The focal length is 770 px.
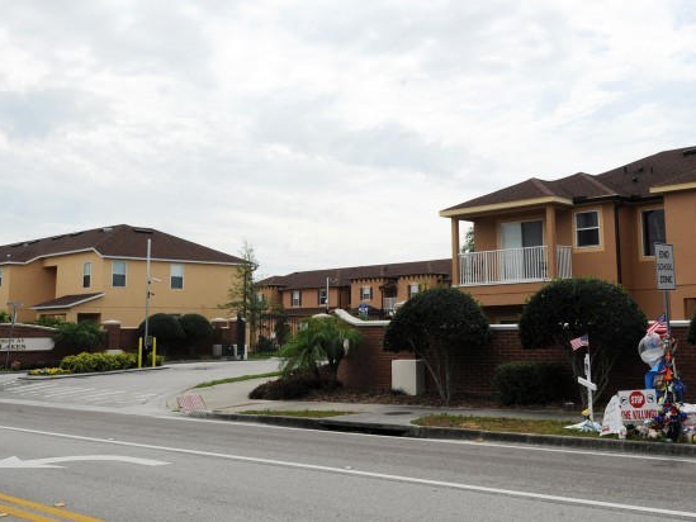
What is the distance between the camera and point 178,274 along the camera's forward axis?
4853cm

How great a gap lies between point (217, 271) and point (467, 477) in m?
42.6

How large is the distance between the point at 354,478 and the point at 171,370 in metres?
25.4

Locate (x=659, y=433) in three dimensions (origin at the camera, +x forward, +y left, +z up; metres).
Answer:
(11.35, -4.67, -2.59)

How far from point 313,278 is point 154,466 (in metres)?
62.0

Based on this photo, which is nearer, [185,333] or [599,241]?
[599,241]

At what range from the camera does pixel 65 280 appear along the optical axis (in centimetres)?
4796

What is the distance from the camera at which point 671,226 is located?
70.6 feet

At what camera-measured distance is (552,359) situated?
56.3ft

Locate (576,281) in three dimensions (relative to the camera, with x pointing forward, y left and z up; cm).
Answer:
(1553, -466, -43)

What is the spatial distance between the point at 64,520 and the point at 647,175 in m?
22.3

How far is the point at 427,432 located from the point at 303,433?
227cm

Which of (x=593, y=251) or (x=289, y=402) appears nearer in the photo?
(x=289, y=402)

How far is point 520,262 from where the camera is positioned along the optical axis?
24.4m

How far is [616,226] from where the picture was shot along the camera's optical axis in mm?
23068

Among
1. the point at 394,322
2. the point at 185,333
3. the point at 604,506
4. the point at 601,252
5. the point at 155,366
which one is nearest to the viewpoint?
the point at 604,506

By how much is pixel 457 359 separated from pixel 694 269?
25.1 ft

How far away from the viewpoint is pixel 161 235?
51756 mm

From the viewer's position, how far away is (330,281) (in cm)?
6835

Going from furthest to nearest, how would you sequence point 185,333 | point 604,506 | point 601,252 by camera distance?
point 185,333
point 601,252
point 604,506

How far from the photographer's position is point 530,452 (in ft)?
36.7

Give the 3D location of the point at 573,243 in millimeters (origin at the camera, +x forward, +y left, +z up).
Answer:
(24074, -7138, 541)

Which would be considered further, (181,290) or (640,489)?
(181,290)
